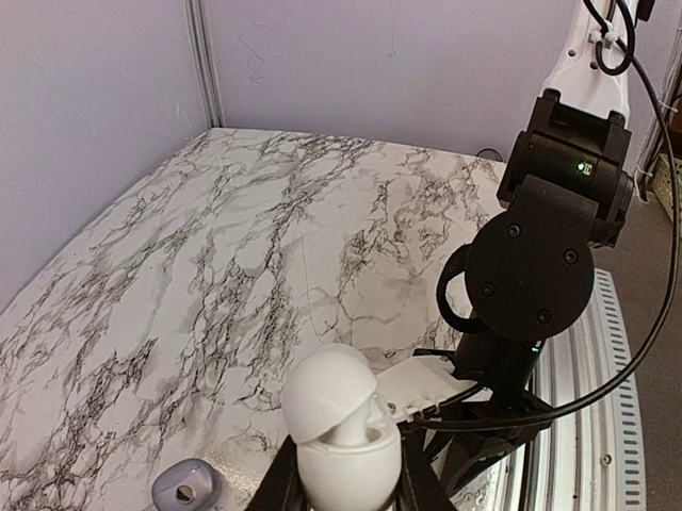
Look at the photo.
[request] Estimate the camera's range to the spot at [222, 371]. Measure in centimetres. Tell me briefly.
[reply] The spot at [222, 371] appears at a camera distance of 34.3 centimetres.
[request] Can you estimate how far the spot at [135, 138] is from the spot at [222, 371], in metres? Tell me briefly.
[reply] The 3D distance between the spot at [222, 371] and the spot at [135, 138] comes to 0.557 metres.
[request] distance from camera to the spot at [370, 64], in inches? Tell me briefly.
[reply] The spot at [370, 64] appears at a camera distance of 25.8 inches.
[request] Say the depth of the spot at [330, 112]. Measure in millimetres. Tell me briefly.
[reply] The spot at [330, 112] has a depth from the camera of 755 millimetres.
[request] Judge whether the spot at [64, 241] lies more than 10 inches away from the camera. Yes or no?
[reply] yes
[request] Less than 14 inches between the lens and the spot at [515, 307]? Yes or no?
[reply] yes
